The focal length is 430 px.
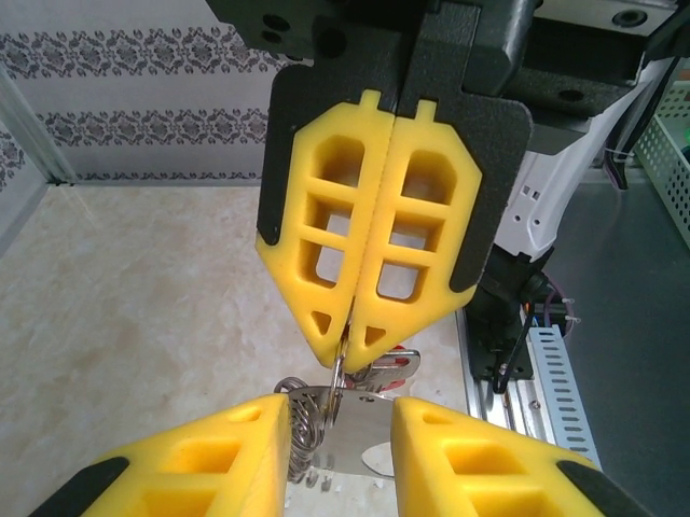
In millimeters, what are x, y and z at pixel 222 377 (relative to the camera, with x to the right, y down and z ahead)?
(-143, 143, 525)

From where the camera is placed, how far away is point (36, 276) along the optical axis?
64.5cm

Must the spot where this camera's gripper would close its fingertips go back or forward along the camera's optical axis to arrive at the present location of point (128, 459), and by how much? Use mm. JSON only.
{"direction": "back", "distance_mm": 29}

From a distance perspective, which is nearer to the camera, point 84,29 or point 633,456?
point 633,456

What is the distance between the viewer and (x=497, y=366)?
1.652 ft

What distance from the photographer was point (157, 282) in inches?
24.59

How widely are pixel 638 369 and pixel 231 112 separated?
700 mm

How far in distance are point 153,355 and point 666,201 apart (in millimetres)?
783

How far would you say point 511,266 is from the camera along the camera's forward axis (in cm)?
43.7

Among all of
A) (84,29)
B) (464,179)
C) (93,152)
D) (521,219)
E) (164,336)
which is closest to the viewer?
(464,179)

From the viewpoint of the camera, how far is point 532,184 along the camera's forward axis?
1.306 feet

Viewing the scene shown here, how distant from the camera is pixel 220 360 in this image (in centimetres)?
54.1

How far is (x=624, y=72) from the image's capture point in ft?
0.323

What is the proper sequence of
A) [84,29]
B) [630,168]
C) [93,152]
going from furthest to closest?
[93,152]
[630,168]
[84,29]

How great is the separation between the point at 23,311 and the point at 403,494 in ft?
2.303

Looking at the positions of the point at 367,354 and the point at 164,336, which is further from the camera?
the point at 164,336

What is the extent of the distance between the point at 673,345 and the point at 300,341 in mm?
465

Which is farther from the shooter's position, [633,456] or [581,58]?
[633,456]

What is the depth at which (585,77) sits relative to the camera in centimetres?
10.0

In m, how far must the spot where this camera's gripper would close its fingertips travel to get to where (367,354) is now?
0.016

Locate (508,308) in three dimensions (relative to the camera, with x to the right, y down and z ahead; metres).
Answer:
(0.201, 0.055, 0.498)

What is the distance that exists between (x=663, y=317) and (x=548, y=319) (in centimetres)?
14.8

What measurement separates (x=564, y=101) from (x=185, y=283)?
0.587 meters

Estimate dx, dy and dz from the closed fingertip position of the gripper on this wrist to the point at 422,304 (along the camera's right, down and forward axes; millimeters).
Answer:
(18, -25, 3)

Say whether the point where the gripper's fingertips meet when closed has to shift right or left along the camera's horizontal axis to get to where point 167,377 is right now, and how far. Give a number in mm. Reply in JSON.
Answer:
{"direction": "left", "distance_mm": 214}

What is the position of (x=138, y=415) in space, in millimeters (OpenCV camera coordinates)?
(-237, 182, 501)

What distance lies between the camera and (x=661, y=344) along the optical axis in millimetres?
520
